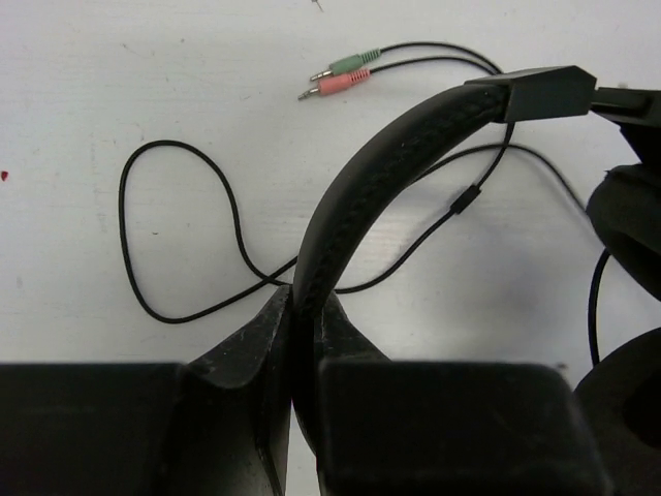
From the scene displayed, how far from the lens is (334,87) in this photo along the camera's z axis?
25.5 cm

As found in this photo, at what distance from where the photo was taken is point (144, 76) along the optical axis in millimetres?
259

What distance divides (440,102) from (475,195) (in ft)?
0.533

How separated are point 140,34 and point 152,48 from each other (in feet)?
0.038

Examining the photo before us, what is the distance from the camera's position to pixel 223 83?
0.259 meters

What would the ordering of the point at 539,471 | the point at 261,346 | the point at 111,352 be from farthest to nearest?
the point at 111,352 > the point at 261,346 > the point at 539,471

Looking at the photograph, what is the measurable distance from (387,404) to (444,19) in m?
0.290

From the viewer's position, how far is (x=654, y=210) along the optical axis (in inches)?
4.78

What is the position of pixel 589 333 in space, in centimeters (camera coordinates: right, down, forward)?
(17.0, 5.2, 25.6)

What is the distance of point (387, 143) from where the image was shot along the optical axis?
0.345 feet

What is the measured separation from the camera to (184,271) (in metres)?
0.257

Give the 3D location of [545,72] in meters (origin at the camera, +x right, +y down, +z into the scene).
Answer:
(0.056, -0.045, 0.100)

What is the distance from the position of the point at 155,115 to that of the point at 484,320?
0.814 feet

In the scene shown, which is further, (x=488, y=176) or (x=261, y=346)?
(x=488, y=176)

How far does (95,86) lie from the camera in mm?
259

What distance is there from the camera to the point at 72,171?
0.846ft

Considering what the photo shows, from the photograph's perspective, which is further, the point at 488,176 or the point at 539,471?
the point at 488,176

